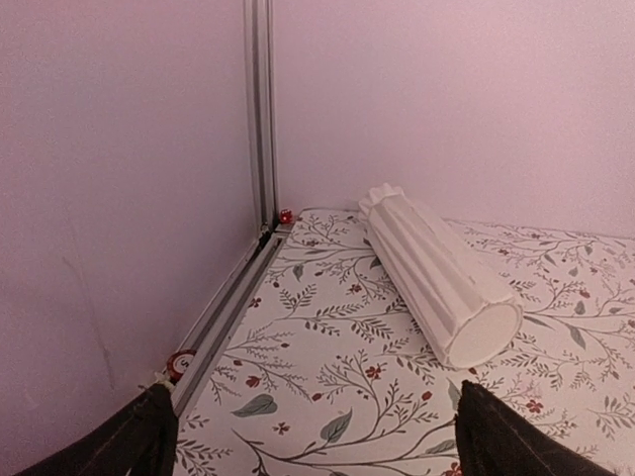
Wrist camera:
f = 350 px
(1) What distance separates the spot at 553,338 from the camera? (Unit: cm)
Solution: Roughly 27.7 cm.
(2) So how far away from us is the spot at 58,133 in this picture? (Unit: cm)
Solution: About 16.9 cm.
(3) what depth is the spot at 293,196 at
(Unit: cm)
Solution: Somewhere near 54.4 cm.
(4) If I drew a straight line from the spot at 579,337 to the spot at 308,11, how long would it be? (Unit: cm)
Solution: About 51.8 cm apart.
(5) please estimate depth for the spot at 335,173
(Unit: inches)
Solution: Around 20.2 in.
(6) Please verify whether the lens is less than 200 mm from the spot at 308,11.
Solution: No.
